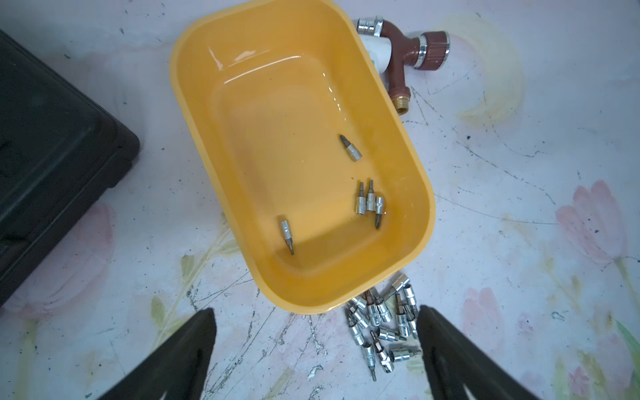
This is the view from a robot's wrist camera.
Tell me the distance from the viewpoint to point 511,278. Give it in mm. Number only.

268

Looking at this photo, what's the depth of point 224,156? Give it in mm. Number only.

228

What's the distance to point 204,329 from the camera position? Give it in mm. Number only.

89

